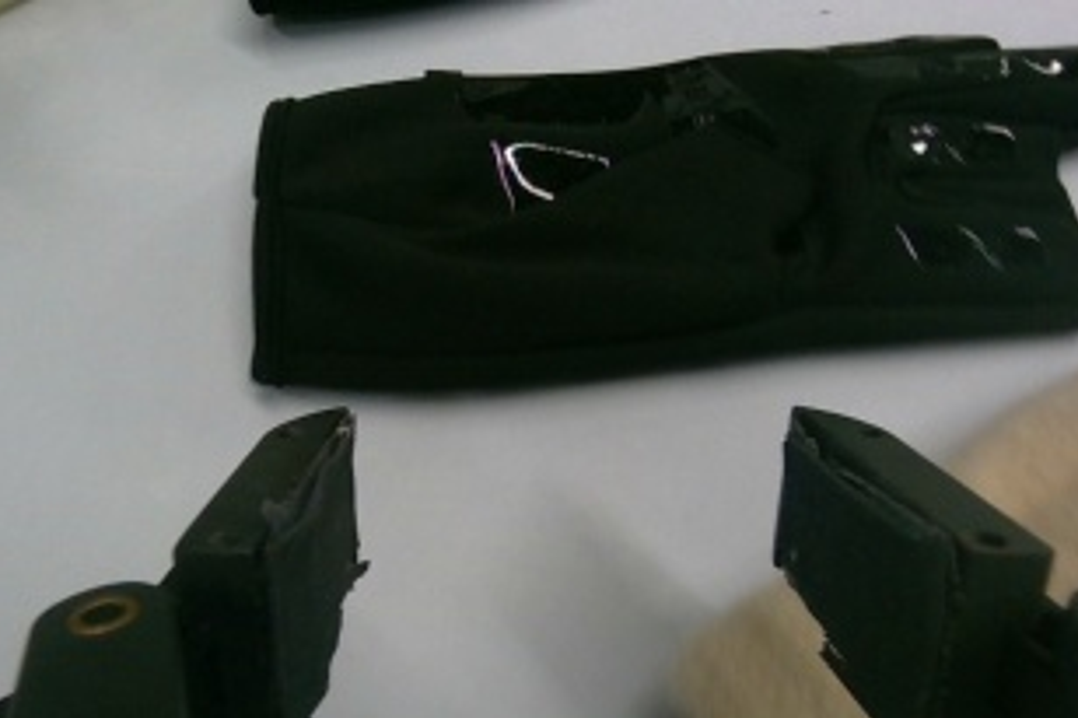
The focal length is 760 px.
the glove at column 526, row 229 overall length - 19 cm.
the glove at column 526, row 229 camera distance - 17 cm.
